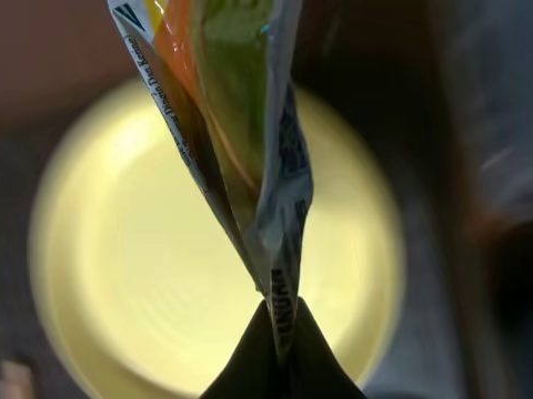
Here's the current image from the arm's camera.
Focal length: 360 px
Query: What side-to-side motion aligns the claw with the smooth round pale yellow plate at pixel 124,278 in centimetres?
Result: 8.1 left
Query: How far forward until the jaws are level with the smooth round pale yellow plate at pixel 124,278 in centimetres? Number only.
Result: 8.5
